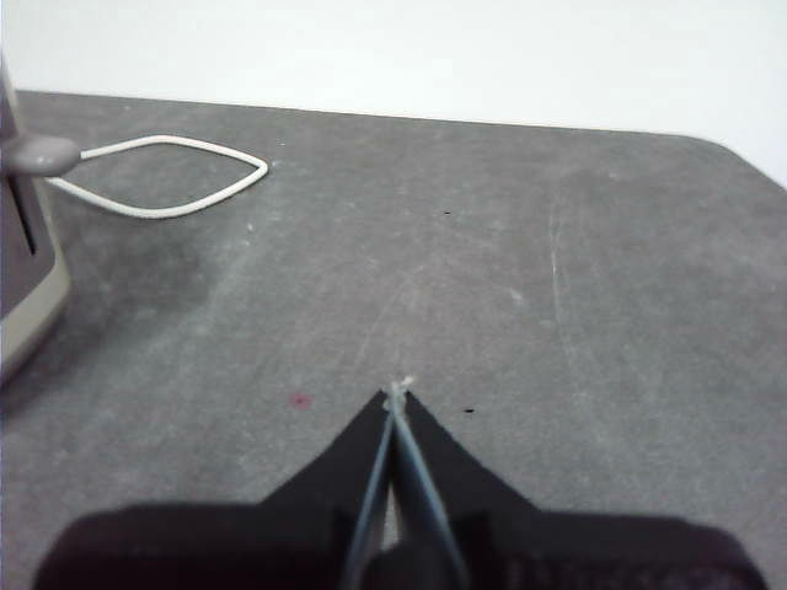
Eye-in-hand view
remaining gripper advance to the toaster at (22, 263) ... 143mm
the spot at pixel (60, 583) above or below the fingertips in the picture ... below
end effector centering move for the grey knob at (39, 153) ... 176mm to the left, then 38mm up
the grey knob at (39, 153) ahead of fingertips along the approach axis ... 162mm
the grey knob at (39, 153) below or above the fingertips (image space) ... above
